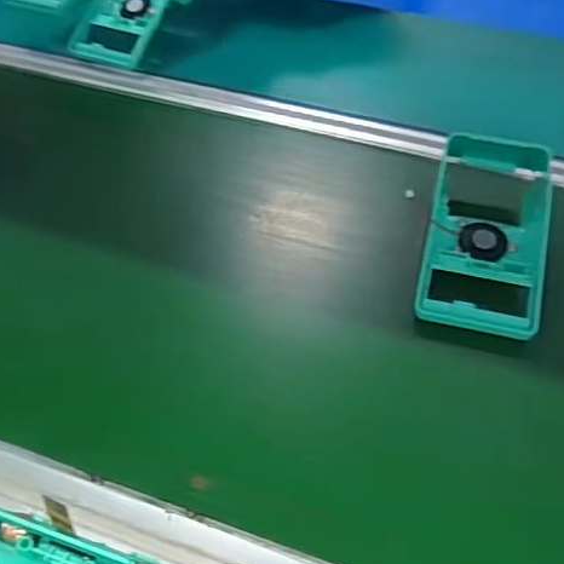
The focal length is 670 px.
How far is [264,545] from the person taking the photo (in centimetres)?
32.7

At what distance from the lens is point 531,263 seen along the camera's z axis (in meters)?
0.474

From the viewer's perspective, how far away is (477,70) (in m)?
0.859

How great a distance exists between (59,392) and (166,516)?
67.8cm

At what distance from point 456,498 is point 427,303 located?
541mm

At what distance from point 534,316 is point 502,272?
43 millimetres

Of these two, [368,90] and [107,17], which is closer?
[107,17]

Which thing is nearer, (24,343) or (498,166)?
(498,166)

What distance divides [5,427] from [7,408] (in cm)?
2.7

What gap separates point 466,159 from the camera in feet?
1.901

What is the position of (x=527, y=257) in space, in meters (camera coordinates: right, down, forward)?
(0.173, -0.017, 0.485)

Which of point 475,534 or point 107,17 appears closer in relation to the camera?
point 107,17

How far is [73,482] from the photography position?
13.67 inches

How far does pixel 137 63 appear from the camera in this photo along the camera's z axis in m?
0.701

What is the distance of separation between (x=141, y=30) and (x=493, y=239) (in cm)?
43.4

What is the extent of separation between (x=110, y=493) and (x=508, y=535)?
664 mm

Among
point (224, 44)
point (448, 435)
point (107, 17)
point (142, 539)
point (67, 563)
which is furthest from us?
point (448, 435)

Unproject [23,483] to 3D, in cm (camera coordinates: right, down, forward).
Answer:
(-13.8, 10.8, 34.7)

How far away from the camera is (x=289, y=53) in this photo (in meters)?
0.869

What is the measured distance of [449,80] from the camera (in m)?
0.870

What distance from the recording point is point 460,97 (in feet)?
2.863

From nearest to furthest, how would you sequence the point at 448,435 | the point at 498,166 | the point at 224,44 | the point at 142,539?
the point at 142,539 < the point at 498,166 < the point at 224,44 < the point at 448,435

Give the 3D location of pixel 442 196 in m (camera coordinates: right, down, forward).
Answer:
(0.119, -0.062, 0.511)
